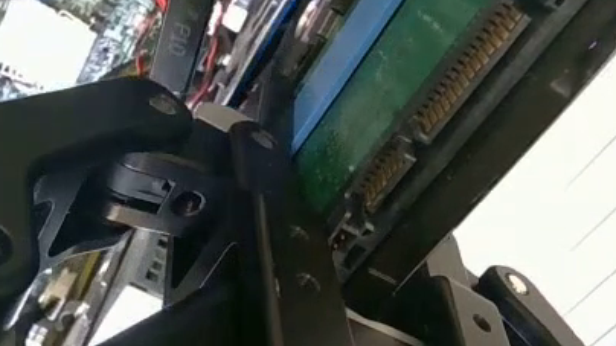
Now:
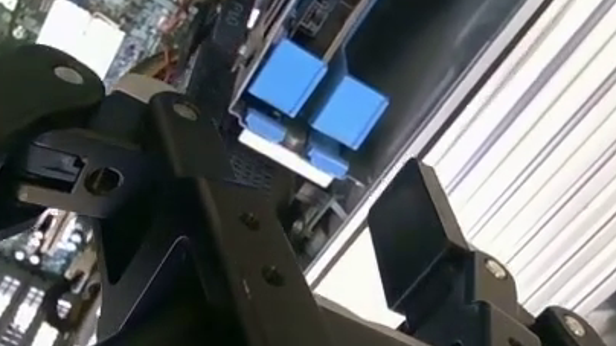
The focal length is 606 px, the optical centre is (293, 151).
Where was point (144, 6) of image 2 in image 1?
[118, 4]
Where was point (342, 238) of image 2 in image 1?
hidden
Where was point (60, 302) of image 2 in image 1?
[34, 330]
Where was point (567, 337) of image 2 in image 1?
on the gripper
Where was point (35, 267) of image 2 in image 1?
hidden
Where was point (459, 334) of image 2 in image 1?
on the gripper
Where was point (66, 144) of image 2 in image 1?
on the gripper
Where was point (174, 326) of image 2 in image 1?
on the gripper
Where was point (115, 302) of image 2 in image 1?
on the gripper
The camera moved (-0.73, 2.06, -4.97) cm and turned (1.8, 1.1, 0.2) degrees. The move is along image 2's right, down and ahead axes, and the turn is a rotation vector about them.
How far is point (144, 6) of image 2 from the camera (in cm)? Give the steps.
In image 1: (118, 4)
Lens distortion: small
With the camera's turn undone = (118, 4) rotated by (-1.8, -1.1, -0.2) degrees = (106, 24)
Parallax in x = 106 - 144 = -38 px
Pixels from centre = 106 - 293 = -187 px
Depth = (focal length * move right - pixels from centre * move ahead) / parallax = (606 * (-0.73) - (-187) * (-4.97)) / (-38) = (-442.38 - 929.39) / (-38) = -1371.77 / (-38) = 36.1 cm
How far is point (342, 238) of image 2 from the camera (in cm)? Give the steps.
In image 1: hidden, so can't triangulate
Depth ≈ 26.0 cm
